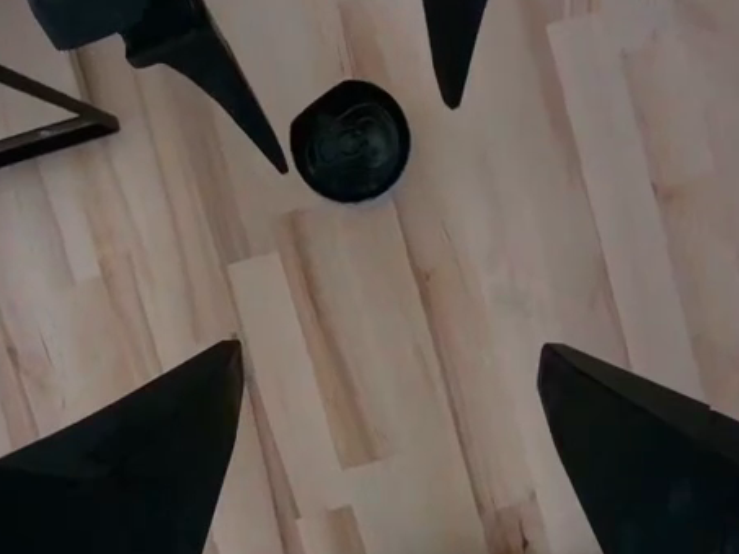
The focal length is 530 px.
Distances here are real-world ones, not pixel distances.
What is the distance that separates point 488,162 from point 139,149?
0.26 metres

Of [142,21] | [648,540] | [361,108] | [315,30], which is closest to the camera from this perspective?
[648,540]

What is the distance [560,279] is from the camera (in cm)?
39.3

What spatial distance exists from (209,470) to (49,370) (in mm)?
394

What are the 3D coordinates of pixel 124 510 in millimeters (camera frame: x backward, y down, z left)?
(-59, 27, 28)

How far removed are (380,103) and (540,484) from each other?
31.3cm

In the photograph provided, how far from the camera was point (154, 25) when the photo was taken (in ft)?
0.53

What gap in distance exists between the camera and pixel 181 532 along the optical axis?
0.07 meters

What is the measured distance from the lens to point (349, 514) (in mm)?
406

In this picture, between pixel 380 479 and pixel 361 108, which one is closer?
pixel 361 108

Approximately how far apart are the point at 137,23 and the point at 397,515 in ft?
1.22

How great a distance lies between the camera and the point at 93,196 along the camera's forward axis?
39.9cm

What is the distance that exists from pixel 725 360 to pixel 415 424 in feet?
0.77

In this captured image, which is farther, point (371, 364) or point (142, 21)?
point (371, 364)

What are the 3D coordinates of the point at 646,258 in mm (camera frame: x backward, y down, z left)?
(-391, -14, -203)

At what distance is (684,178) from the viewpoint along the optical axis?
1.270 ft

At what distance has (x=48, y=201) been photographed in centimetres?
40.0

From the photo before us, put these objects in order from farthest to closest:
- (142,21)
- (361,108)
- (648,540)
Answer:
(361,108)
(142,21)
(648,540)

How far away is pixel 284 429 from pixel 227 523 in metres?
0.09

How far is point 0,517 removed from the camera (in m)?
0.04

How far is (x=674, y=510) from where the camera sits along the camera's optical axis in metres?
0.07

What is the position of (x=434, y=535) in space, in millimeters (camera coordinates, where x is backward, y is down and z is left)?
(-405, 199, -50)

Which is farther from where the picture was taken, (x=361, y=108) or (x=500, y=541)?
(x=500, y=541)
